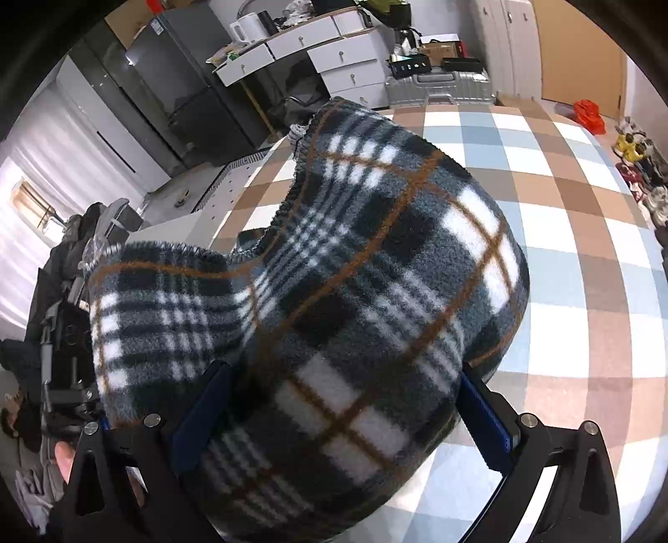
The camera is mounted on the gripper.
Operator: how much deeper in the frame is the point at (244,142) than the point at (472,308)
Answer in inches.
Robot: 55.1 inches.
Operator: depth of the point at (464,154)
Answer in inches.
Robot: 11.5 inches.
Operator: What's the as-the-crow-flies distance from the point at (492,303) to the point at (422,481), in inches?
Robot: 5.7 inches.
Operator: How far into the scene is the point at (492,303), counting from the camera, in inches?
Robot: 3.7 inches.
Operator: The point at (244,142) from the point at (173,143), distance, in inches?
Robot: 32.4 inches.
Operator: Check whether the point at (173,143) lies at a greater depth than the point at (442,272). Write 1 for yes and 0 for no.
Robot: 1
